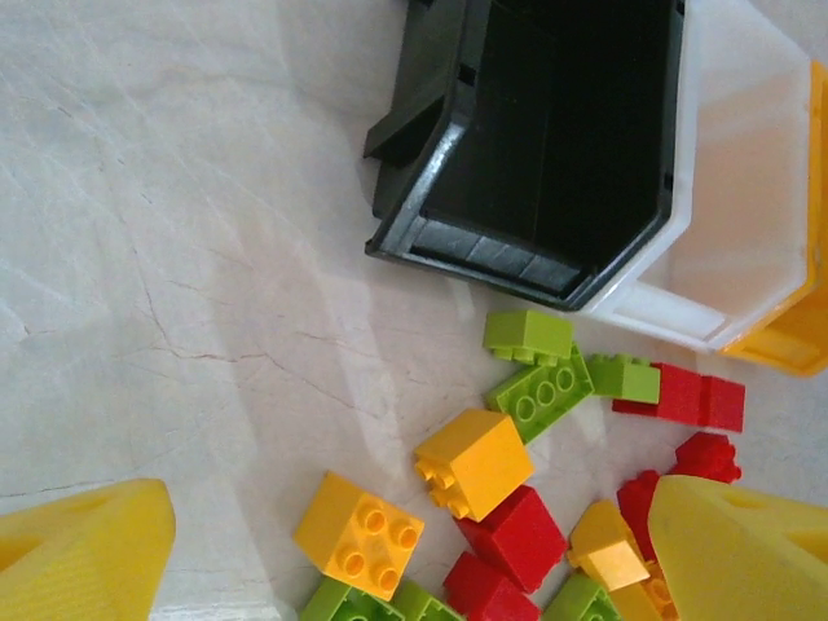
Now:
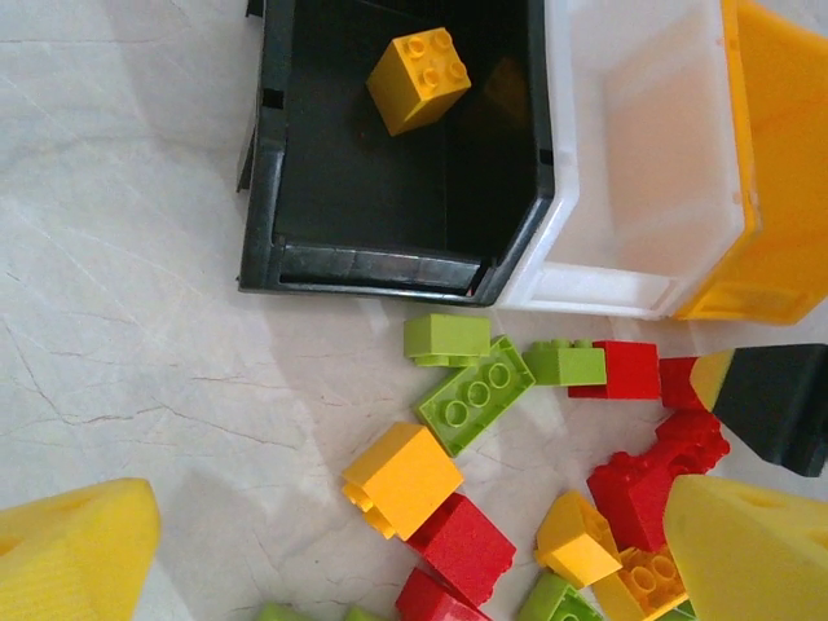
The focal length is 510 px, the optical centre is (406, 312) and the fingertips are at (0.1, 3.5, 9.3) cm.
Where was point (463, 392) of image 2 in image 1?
[533, 390]
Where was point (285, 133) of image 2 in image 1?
[472, 111]
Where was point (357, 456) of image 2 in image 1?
[431, 435]
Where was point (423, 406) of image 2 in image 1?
[500, 397]
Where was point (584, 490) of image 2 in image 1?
[614, 501]
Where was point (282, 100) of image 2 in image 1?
[474, 78]
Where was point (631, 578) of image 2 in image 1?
[651, 589]
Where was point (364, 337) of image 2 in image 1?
[450, 321]
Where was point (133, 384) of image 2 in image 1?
[241, 328]
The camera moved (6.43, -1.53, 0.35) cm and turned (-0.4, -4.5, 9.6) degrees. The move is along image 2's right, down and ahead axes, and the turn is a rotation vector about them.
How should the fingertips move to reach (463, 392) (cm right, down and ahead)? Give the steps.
Match in image 1: (533, 390)
Lens distortion: small
With the camera's turn undone = (533, 390) rotated by (0.4, 4.5, -9.6) degrees = (587, 362)
Parallax in x = 587 - 463 = 124 px
Pixels from centre = 587 - 406 = 181 px
Depth = (focal length * move right - pixels from centre * move ahead) / parallax = (510 * 6.43 - 181 * 0.35) / 124 = (3279.3 - 63.35) / 124 = 3215.95 / 124 = 25.9 cm
Right of the camera = (x - centre x) * depth / focal length = (463 - 406) * 25.9 / 510 = 2.9 cm
Down from the camera = (y - centre y) * depth / focal length = (392 - 312) * 25.9 / 510 = 4.1 cm
Offset = (right, down, depth) - fingertips = (2.9, 4.1, 25.9) - (0.1, 3.5, 9.3) = (2.8, 0.6, 16.6) cm
Between the fingers? no
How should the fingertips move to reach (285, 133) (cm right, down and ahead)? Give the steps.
Match in image 1: (472, 111)
Lens distortion: small
With the camera's turn undone = (472, 111) rotated by (0.4, 4.5, -9.6) degrees = (478, 93)
Parallax in x = 478 - 285 = 193 px
Pixels from centre = 478 - 406 = 72 px
Depth = (focal length * move right - pixels from centre * move ahead) / parallax = (510 * 6.43 - 72 * 0.35) / 193 = (3279.3 - 25.2) / 193 = 3254.1 / 193 = 16.9 cm
Right of the camera = (x - centre x) * depth / focal length = (285 - 406) * 16.9 / 510 = -4.0 cm
Down from the camera = (y - centre y) * depth / focal length = (133 - 312) * 16.9 / 510 = -5.9 cm
Offset = (right, down, depth) - fingertips = (-4.0, -5.9, 16.9) - (0.1, 3.5, 9.3) = (-4.1, -9.4, 7.6) cm
Between the fingers? no
